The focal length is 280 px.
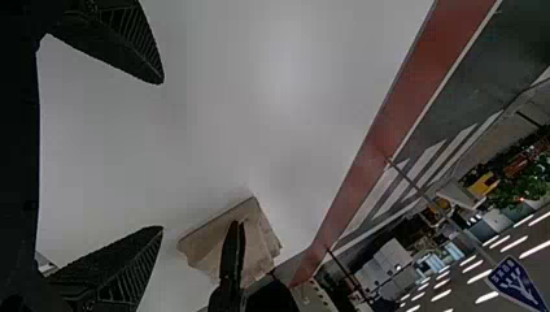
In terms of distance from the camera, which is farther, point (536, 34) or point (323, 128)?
point (536, 34)

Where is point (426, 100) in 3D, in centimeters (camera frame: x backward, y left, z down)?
(-293.6, -158.6, -56.8)

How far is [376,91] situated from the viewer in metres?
0.524

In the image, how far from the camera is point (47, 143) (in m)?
0.270

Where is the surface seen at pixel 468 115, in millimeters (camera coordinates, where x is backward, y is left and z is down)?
(-4258, -2963, -608)

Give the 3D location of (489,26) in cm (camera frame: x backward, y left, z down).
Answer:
(-251.6, -194.1, -115.9)

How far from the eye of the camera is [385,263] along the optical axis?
8071 millimetres

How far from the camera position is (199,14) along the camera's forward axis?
26.0 cm

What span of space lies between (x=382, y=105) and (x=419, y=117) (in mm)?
1030

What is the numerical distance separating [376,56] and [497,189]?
33.558 ft

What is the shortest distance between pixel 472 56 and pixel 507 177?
7707 mm

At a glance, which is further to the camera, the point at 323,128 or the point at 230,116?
the point at 323,128

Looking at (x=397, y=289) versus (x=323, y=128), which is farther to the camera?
(x=397, y=289)

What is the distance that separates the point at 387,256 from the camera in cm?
802.9

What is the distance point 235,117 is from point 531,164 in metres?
11.306

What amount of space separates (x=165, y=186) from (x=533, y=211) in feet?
40.686

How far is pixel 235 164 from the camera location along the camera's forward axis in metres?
0.456

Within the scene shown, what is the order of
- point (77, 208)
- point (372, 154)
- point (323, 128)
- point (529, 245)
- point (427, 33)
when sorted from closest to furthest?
point (77, 208), point (323, 128), point (427, 33), point (372, 154), point (529, 245)

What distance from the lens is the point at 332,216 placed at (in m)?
4.136

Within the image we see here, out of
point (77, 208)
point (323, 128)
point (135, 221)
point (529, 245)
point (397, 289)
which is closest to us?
point (77, 208)

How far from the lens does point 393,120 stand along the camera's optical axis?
2817 millimetres

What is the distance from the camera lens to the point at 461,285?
7.863 m

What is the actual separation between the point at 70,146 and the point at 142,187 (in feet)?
0.369
